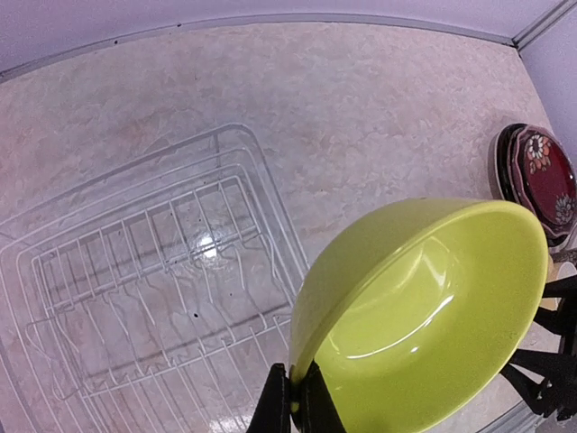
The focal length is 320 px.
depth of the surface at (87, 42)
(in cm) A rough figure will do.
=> Roughly 39 cm
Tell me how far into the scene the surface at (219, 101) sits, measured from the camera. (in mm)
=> Roughly 390 mm
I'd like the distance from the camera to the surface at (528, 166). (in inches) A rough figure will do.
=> Roughly 16 in
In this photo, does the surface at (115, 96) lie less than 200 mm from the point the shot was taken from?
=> No
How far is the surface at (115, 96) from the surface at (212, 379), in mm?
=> Roughly 382 mm
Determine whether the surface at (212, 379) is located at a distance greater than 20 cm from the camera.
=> Yes
